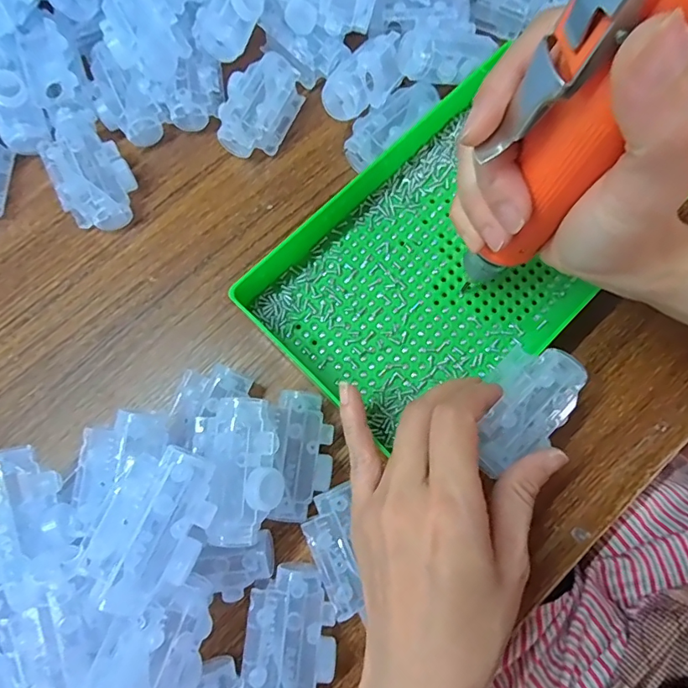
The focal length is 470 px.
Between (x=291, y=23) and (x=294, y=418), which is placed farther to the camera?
(x=291, y=23)

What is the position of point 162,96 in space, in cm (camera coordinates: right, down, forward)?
(-12.1, -16.5, 32.1)

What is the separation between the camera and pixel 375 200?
307mm

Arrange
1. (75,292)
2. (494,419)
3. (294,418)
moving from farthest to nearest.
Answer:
1. (75,292)
2. (294,418)
3. (494,419)

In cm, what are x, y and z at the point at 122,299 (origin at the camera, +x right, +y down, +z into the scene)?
(-14.3, -2.9, 30.7)

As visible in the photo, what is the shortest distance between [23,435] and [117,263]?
120mm

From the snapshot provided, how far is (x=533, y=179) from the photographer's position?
7.09 inches

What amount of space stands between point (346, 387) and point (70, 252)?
21.3 cm

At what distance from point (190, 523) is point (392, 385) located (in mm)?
131

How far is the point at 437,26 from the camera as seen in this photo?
1.015 feet

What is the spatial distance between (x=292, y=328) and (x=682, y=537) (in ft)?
1.068

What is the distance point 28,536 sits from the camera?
220 millimetres

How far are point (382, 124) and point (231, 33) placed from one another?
0.367 feet

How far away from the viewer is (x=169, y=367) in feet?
0.969

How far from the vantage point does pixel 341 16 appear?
31.4 cm

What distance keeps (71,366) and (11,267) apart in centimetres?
8.2

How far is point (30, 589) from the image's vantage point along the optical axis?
0.199 m

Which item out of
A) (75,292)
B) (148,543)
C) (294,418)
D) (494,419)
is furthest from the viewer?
(75,292)

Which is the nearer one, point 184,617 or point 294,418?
point 184,617

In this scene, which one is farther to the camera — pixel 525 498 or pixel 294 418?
pixel 294 418

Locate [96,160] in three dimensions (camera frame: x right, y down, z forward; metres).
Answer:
(-0.158, -0.117, 0.308)

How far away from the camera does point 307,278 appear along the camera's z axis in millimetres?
295

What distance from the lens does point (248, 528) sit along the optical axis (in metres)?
0.222
